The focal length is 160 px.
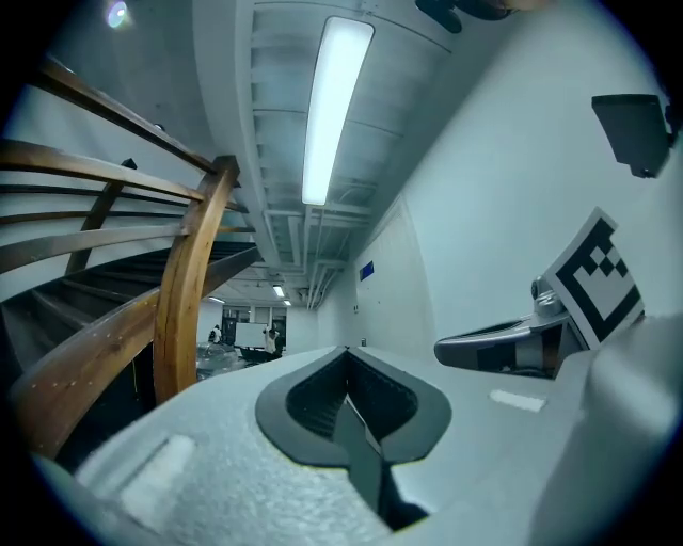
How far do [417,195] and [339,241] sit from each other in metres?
1.579

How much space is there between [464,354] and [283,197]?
5.855ft

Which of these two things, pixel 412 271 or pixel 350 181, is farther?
pixel 350 181

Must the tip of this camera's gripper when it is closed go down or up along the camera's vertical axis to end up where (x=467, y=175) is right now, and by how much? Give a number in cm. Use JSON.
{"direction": "up", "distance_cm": 46.0}

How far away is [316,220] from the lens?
154.3 centimetres

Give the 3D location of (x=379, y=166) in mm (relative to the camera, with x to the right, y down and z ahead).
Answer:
(311, -890, 1221)

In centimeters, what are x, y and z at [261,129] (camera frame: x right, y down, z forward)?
(-57.0, -99.5, 84.2)

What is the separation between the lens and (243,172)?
94.7cm

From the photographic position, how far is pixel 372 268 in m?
1.387

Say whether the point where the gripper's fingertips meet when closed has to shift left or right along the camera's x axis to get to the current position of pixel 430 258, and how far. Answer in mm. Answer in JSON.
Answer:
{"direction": "right", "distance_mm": 443}

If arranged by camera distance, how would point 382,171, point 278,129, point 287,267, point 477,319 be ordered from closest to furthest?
point 477,319 → point 278,129 → point 382,171 → point 287,267

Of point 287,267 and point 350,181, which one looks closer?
point 350,181

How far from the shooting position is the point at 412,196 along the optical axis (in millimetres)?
907

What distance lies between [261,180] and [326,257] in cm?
139.9

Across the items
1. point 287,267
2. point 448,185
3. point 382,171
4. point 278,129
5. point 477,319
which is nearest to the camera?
point 477,319

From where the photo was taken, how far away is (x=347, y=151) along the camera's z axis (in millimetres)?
1083

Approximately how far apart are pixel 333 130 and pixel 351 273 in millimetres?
1691

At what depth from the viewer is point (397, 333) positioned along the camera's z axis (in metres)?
0.991

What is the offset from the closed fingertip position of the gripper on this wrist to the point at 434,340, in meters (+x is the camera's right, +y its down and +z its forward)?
(0.441, 0.291, 0.577)

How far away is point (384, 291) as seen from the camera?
3.886 feet

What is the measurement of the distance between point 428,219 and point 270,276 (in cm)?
314.5

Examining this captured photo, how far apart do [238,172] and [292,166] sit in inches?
18.06

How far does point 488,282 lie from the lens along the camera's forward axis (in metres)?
0.464

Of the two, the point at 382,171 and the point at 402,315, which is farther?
the point at 382,171

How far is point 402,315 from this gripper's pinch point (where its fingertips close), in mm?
954

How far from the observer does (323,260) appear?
2.290 meters

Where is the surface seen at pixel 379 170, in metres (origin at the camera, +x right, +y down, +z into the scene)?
(0.318, -0.881, 1.256)
